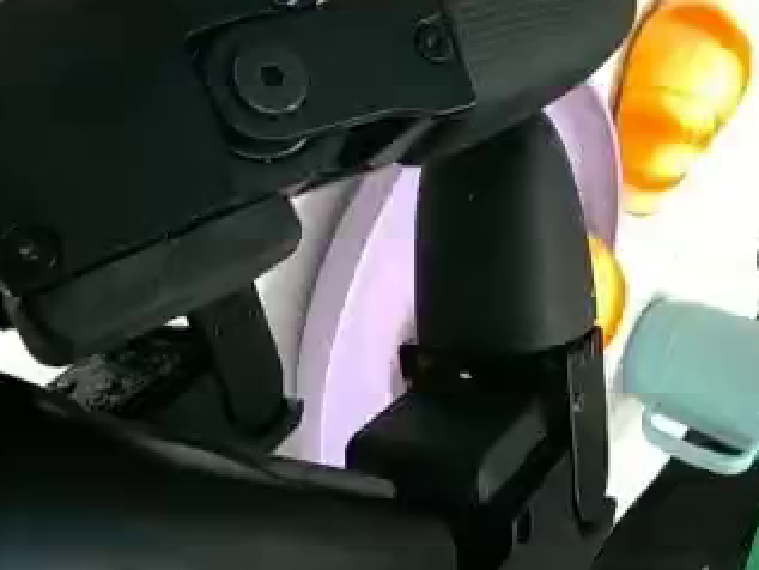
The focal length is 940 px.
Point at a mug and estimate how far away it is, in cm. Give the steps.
Location: (721, 374)
Opposite edges: (692, 464), (731, 315)
Size in the image = √((731 - 692)² + (464 - 315)²) = 154 px
Physical size ≈ 9.1 cm
Distance from the camera = focal length · physical size / size in the image = 940 · 9.1 / 154 = 55.5 cm
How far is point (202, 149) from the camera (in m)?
0.073
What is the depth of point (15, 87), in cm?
6.6
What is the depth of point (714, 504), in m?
1.011
